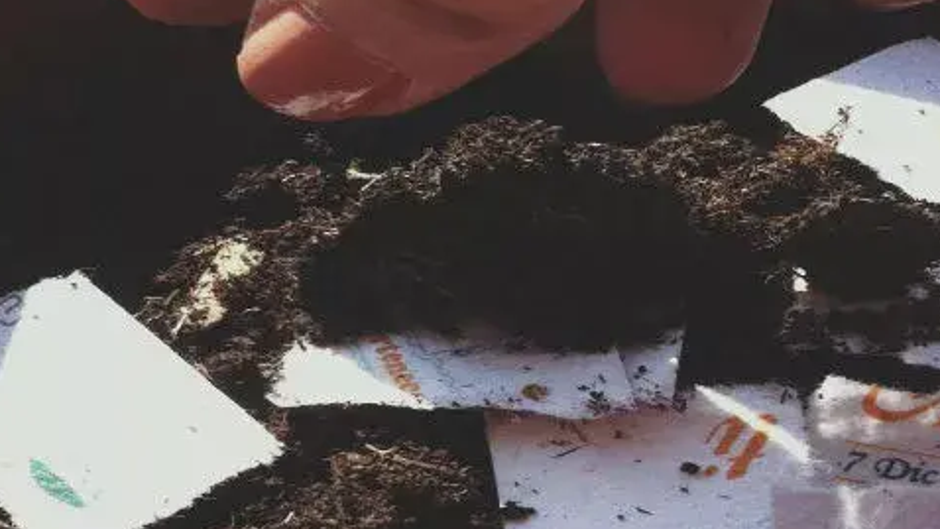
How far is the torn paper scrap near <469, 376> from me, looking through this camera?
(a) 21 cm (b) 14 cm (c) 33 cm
a
